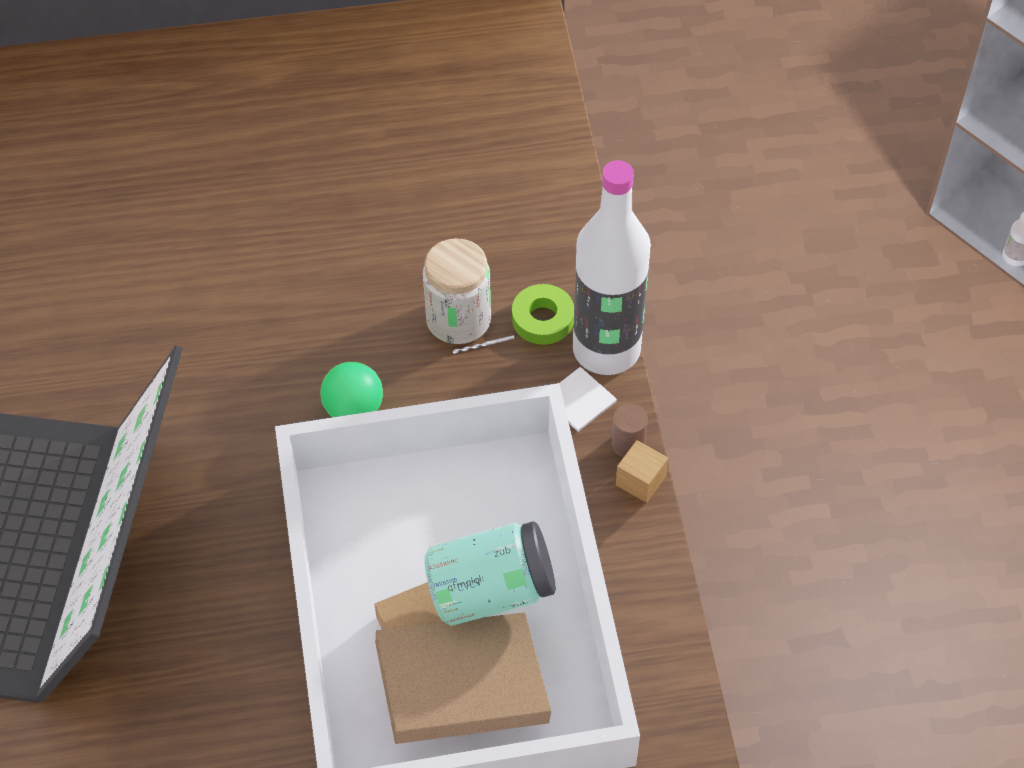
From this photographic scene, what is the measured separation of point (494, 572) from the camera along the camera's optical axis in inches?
68.28

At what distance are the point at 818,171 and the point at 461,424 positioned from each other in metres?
1.574

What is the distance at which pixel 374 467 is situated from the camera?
1.948 metres

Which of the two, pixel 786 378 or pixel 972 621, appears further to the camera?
pixel 786 378

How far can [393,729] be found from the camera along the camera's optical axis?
171.6cm

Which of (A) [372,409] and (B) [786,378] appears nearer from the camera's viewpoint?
(A) [372,409]

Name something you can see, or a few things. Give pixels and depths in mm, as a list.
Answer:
- tile (584,398): 1992 mm
- cube (641,471): 1901 mm

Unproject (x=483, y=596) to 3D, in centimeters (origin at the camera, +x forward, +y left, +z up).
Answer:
(174.0, 2.7, -20.3)

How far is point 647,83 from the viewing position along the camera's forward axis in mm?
3433

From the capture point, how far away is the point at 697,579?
112.60 inches

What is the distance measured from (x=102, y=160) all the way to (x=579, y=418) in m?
0.675

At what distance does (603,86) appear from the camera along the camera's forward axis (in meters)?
3.430

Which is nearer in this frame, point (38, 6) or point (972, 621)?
point (38, 6)

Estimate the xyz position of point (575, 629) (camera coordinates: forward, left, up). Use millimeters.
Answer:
(1842, -64, -248)

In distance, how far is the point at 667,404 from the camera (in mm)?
3039

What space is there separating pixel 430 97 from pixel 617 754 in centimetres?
89.1

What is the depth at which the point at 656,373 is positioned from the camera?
307.3 centimetres

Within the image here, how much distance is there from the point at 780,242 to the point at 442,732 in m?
1.702
